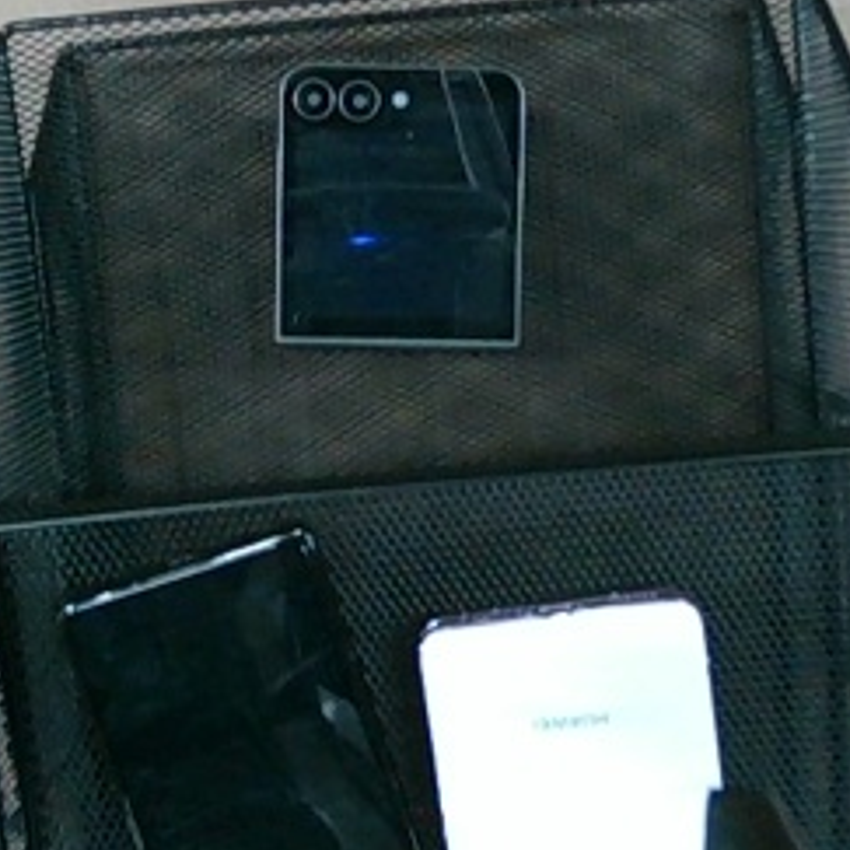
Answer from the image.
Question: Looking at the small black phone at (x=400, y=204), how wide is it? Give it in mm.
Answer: About 71 millimetres.

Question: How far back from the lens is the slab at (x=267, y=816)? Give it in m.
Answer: About 0.358 metres.

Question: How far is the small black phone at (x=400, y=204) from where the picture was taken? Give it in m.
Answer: About 0.398 metres.

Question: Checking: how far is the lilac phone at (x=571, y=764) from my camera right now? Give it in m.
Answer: About 0.352 metres.

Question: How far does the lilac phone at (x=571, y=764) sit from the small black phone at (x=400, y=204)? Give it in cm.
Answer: About 16.3 centimetres.

